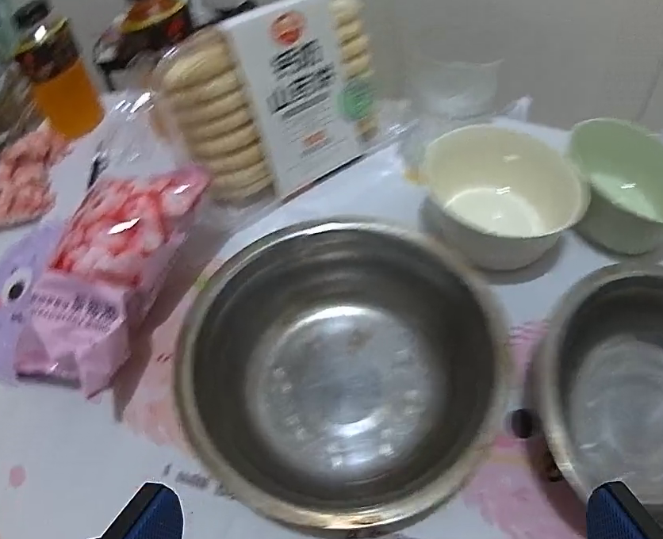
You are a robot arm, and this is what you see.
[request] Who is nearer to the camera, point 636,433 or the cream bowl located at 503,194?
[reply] Point 636,433.
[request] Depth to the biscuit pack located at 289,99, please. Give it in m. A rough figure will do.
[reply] ~0.39m.
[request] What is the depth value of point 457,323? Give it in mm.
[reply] ~341mm.
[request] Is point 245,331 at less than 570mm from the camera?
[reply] Yes.
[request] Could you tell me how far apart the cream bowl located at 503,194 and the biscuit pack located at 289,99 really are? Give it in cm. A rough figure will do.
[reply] ~22cm.
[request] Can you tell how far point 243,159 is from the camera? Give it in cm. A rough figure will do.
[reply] ~42cm.
